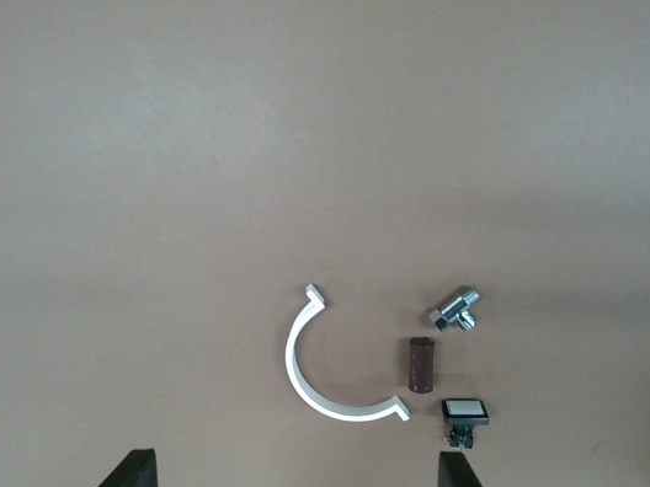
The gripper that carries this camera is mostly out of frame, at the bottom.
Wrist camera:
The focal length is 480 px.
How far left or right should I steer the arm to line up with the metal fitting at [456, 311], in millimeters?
From here, 153 millimeters to the right.

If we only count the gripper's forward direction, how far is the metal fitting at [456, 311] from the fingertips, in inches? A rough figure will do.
Approximately 15 inches.

